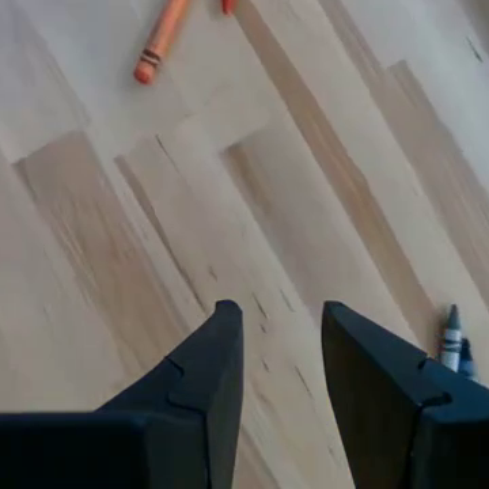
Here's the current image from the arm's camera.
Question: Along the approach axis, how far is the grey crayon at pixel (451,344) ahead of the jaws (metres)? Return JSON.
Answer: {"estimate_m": 0.104}

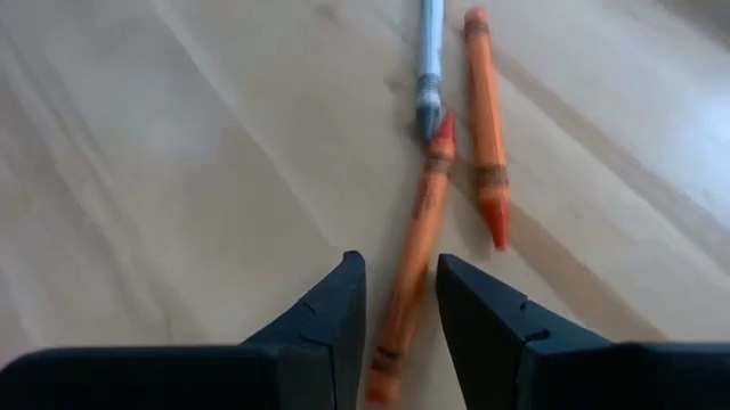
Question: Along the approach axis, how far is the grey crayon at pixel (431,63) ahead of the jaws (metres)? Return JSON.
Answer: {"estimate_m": 0.047}

